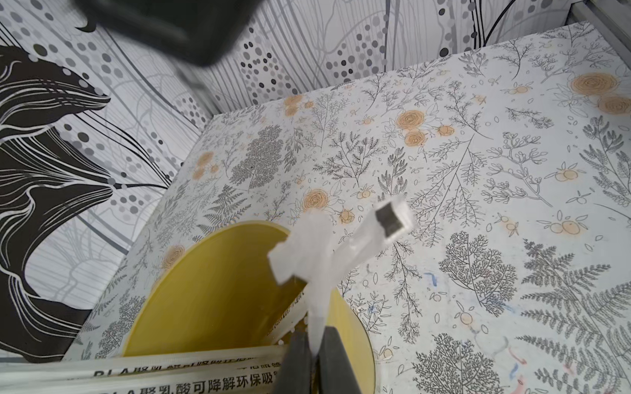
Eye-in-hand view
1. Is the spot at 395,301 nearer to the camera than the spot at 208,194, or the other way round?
spot at 395,301
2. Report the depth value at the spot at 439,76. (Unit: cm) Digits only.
41.7
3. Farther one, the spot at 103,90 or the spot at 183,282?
spot at 103,90
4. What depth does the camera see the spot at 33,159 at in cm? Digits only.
36.9
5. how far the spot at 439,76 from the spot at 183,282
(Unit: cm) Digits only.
44.9
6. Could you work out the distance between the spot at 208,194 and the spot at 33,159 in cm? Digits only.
24.6
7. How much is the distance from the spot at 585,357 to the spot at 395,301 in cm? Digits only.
13.1
